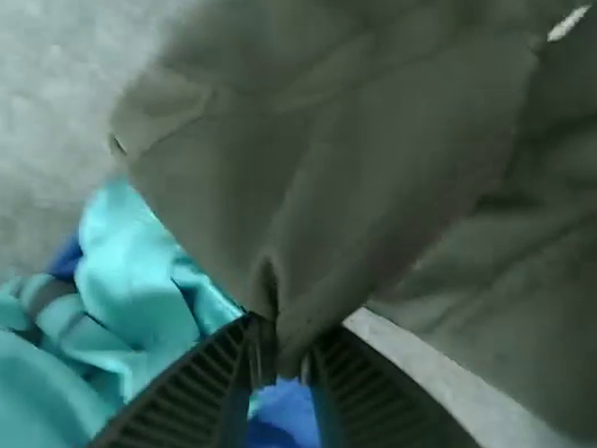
Query: Work out how far the surface at (139, 207) is from the camera's viewpoint.
Result: 217 mm
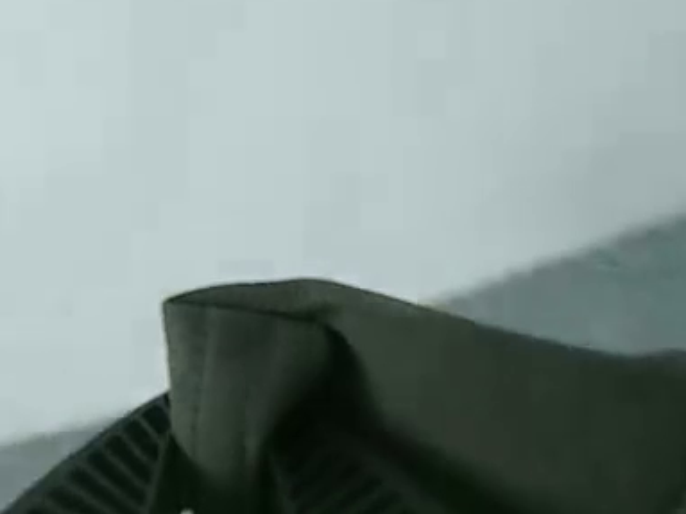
Query: Work out how far the surface at (325, 95) is from the camera's viewpoint.
Result: 503 mm
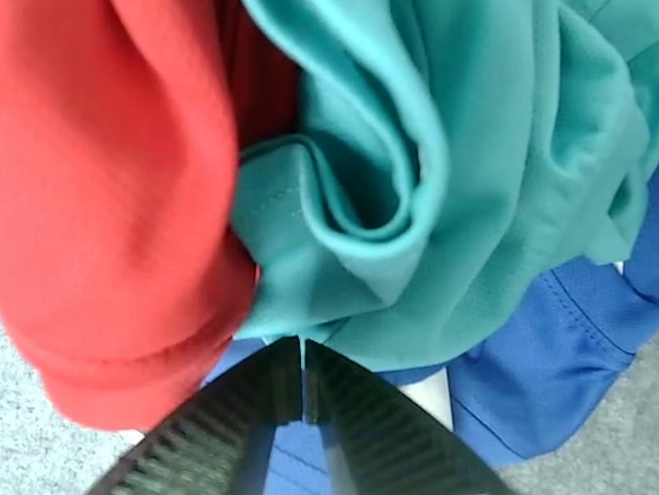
Query: Work out how far the surface at (127, 329) is from the camera's viewpoint.
Result: 84 mm
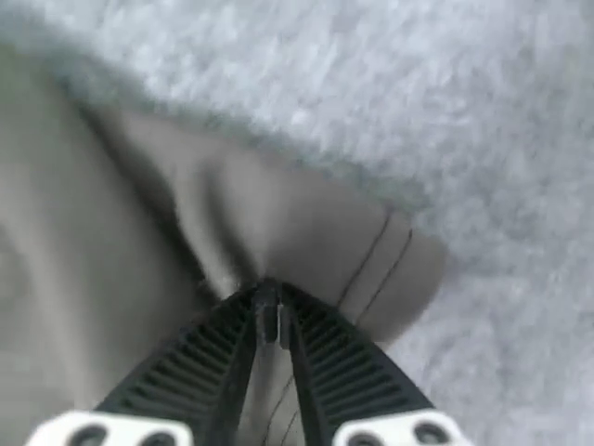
Query: Work out how far the surface at (562, 386) is from the camera's viewpoint.
Result: 151 mm
